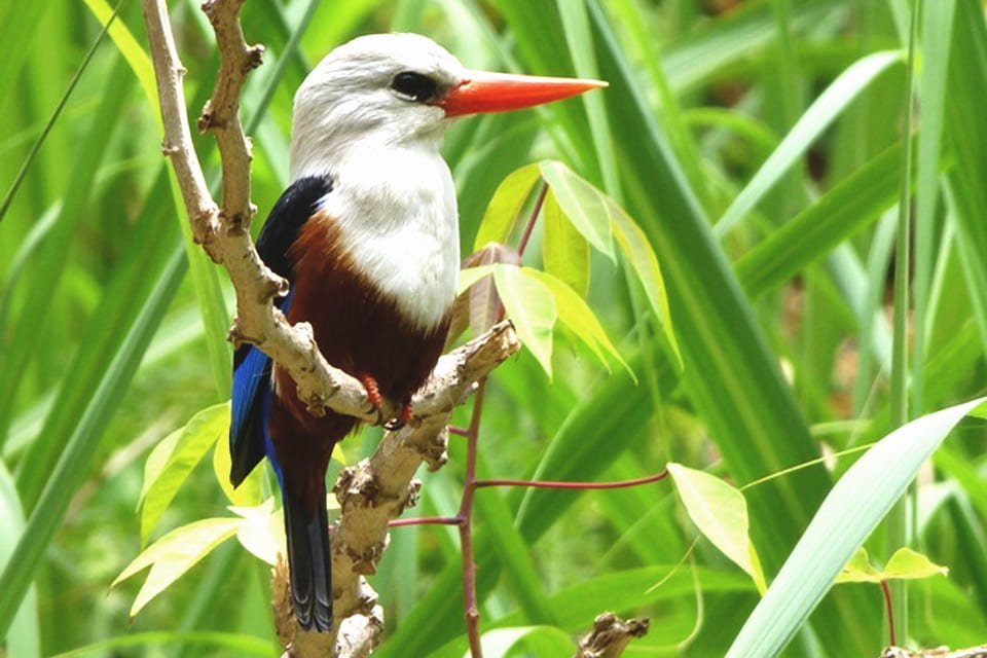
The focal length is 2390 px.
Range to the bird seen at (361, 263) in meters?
~0.625 m.
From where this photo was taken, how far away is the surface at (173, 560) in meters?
~0.600 m.
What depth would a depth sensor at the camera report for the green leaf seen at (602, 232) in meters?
~0.614 m.
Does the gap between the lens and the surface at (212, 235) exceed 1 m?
Nope.
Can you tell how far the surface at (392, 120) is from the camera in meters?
~0.658 m.
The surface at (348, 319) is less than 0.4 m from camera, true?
Nope.
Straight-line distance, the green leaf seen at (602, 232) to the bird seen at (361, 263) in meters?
~0.064 m.
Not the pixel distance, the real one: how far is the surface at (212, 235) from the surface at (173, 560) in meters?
~0.127 m.
